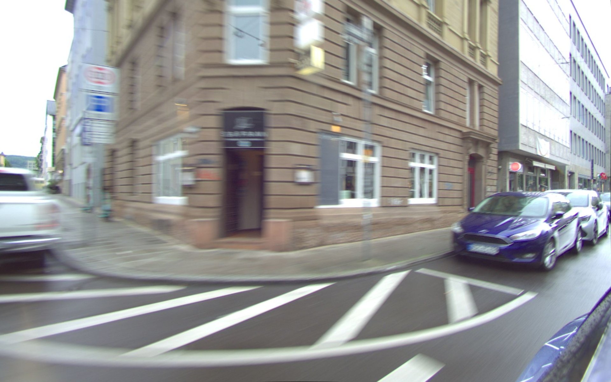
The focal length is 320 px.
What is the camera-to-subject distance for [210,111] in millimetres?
7162

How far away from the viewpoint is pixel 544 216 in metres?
6.26

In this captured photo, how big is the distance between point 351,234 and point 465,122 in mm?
7960

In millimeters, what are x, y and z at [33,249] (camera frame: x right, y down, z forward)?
(-4162, 929, 4914)

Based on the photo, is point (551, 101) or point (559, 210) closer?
point (559, 210)

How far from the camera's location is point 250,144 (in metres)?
7.26

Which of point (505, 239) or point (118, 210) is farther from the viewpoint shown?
point (118, 210)

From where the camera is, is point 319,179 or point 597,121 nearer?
point 319,179

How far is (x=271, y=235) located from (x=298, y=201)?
3.20 feet

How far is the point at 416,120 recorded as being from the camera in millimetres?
10395

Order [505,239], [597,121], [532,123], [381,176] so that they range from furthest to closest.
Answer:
[597,121]
[532,123]
[381,176]
[505,239]

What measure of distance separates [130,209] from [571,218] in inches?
505

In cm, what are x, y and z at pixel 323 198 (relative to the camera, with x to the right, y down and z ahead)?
(55, 26, 771)

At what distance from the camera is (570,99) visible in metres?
24.9

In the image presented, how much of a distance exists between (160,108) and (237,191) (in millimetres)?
3644

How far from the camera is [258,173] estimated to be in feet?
29.4

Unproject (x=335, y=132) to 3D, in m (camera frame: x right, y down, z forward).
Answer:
(0.87, -1.33, 8.02)

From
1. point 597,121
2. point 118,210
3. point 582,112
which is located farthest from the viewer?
point 597,121

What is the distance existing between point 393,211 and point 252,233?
4.25 m

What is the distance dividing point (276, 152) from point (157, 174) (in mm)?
4696

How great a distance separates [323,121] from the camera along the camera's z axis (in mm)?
7697

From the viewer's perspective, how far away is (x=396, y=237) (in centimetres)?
891

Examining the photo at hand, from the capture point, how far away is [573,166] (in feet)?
88.9
